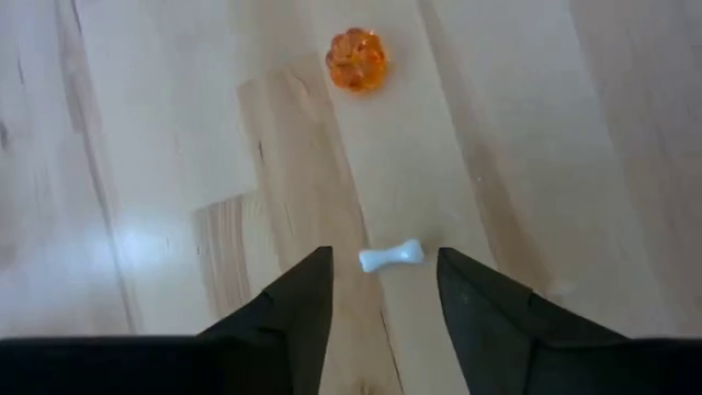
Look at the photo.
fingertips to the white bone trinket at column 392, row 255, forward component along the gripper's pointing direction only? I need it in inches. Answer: About 1.0 inches.
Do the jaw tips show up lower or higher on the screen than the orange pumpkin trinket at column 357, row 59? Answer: Lower.
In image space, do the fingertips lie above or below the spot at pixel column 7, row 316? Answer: Above.
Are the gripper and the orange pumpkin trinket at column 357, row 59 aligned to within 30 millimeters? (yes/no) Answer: No.
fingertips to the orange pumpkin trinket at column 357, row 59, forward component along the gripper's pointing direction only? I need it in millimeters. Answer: About 47 millimeters.
